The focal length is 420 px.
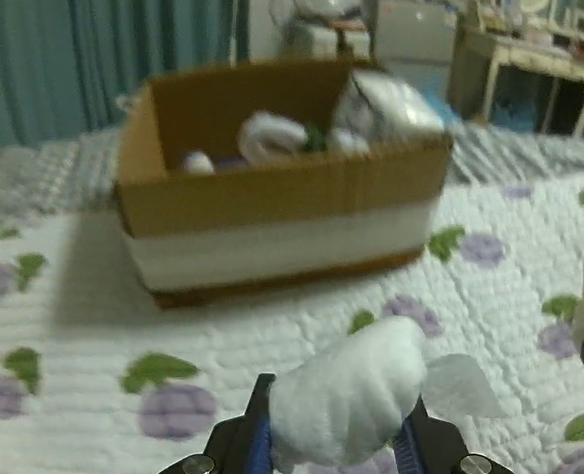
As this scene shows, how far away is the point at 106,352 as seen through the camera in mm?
261

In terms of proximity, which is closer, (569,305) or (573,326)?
(573,326)

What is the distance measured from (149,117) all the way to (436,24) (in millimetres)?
1761

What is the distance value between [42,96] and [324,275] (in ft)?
5.83

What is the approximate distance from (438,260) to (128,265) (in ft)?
0.84

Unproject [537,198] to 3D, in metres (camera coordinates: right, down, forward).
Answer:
(0.256, -0.047, 0.386)

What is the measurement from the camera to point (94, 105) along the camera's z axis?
201.2 centimetres

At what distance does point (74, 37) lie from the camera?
175.2 cm

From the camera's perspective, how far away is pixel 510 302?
0.940 ft

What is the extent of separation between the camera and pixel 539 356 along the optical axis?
0.24 m

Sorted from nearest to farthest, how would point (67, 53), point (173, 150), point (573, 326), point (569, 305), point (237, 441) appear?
point (237, 441)
point (573, 326)
point (569, 305)
point (173, 150)
point (67, 53)

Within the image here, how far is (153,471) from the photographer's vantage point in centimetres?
20.1

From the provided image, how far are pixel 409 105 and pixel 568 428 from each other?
0.756 ft

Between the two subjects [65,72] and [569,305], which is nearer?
[569,305]

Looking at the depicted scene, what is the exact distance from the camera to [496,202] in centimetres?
38.6

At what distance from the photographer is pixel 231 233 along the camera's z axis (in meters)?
0.26

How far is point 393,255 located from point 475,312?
7.6 centimetres

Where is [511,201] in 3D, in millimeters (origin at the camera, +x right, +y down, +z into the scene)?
(223, -41, 387)

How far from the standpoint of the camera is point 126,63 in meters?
1.98

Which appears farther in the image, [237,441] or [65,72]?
[65,72]

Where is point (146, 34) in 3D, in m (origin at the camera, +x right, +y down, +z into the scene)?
(-0.774, -1.071, 1.912)

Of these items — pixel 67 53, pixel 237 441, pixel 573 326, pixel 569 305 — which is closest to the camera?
pixel 237 441

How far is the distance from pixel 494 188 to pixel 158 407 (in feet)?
1.25
